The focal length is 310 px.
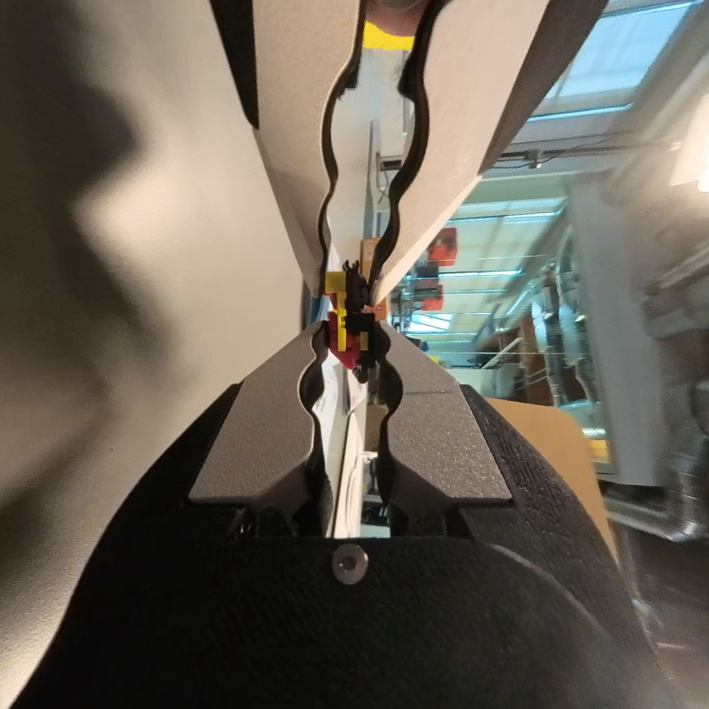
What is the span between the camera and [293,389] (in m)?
0.093

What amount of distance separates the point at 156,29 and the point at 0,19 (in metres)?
0.058

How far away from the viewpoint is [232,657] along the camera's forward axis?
4.1 cm

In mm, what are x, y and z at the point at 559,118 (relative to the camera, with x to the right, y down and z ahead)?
(1988, -2278, 2939)

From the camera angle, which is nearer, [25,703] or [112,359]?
[25,703]

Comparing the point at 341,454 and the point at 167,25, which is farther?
the point at 341,454

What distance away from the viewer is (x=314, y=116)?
8.4 cm

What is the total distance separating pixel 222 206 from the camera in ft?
0.480

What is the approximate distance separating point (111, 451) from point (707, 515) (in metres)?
3.284

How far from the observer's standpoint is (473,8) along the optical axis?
0.070m

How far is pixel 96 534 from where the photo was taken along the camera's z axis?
8.9 cm

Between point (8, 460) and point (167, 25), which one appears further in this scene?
point (167, 25)

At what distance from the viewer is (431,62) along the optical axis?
0.076 metres

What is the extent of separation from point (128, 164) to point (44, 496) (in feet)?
0.324

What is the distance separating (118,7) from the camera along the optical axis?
9.2 centimetres

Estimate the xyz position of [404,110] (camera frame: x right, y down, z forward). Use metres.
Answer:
(0.501, -2.403, 2.986)

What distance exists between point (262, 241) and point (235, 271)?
0.040 metres

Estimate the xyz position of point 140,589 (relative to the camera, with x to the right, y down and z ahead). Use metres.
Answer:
(-0.035, 0.039, 0.051)

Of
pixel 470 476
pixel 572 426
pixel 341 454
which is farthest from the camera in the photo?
pixel 572 426

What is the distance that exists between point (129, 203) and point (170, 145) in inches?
1.35

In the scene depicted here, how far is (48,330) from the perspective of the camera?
7.6 centimetres

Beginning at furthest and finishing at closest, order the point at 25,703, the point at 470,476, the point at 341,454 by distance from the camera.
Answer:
the point at 341,454 → the point at 470,476 → the point at 25,703

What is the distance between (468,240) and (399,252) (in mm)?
5308
